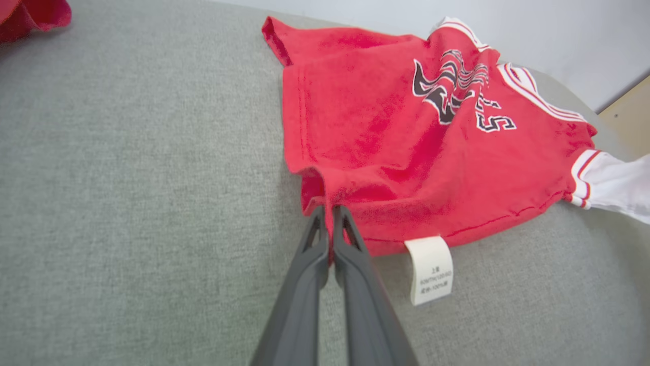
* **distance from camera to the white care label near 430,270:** 11.1cm
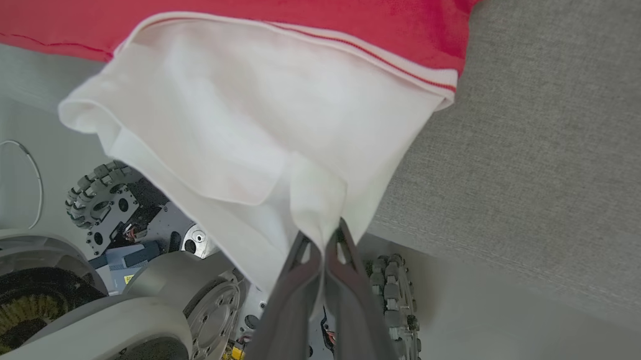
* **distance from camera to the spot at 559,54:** 12.8cm
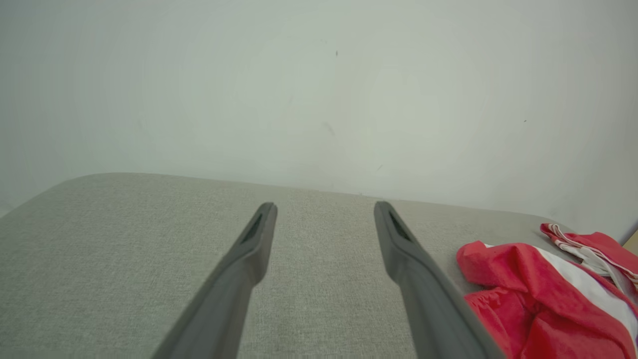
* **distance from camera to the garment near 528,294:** 22.8cm
